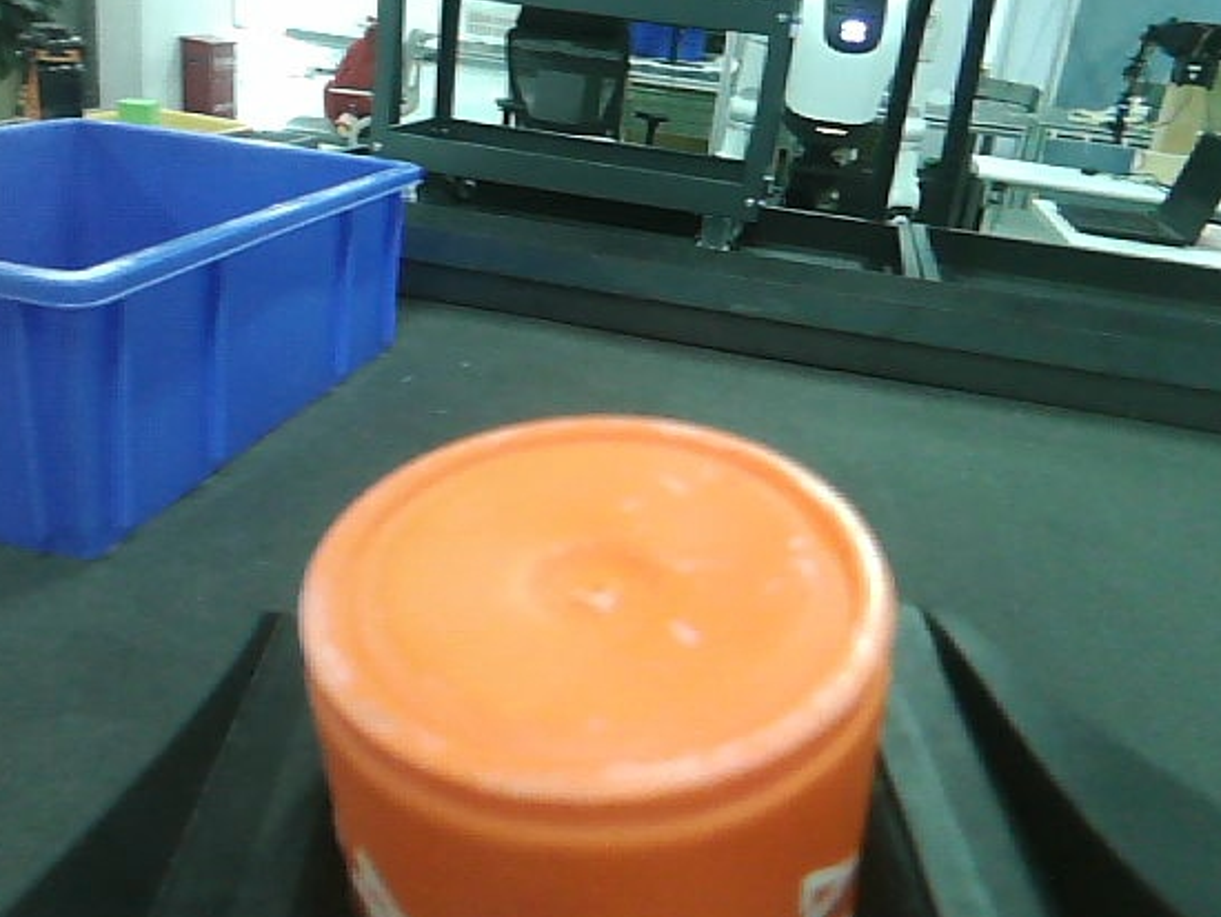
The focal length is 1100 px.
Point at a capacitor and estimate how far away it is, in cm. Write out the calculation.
Pixel: (596, 620)
Edges: (307, 682), (889, 682)
Span in pixels = 889 − 307 = 582 px
Real span ≈ 4.2 cm
Distance = focal length × real span ÷ span in pixels = 1100 × 4.2 ÷ 582 = 7.9 cm
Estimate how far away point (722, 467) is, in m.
0.098
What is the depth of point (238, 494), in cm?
73.0
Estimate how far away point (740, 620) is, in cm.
8.1
